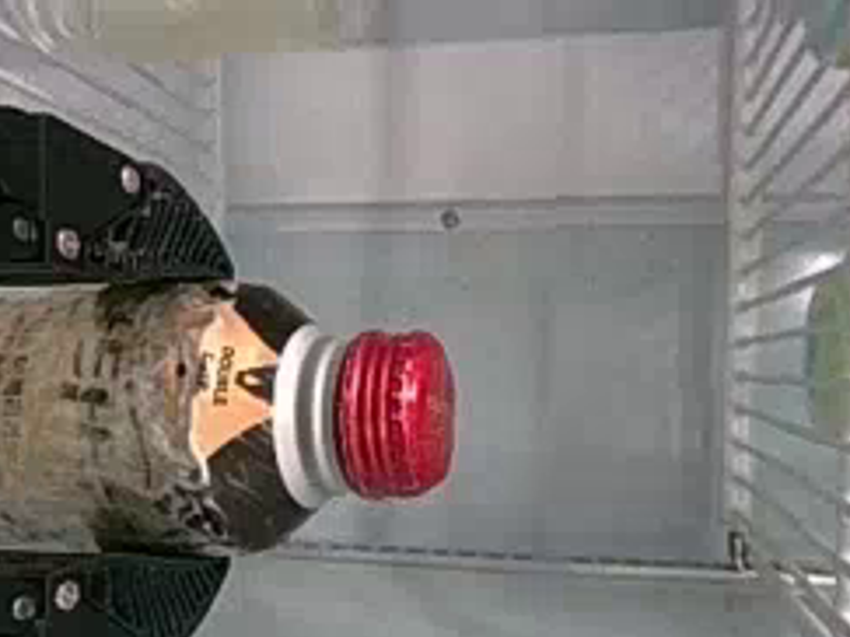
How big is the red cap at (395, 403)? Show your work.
Actual size ≈ 3.5 cm
Opposite edges: (395, 337), (395, 495)
Size in the image = 495 − 337 = 158 px
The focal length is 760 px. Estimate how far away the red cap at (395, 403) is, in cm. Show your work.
Depth = focal length × actual size ÷ size in the image = 760 × 3.5 ÷ 158 = 16.8 cm
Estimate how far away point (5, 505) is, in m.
0.175
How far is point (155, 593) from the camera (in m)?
0.151
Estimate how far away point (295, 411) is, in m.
0.168
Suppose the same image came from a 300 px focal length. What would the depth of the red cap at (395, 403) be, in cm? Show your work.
Depth = focal length × actual size ÷ size in the image = 300 × 3.5 ÷ 158 = 6.6 cm
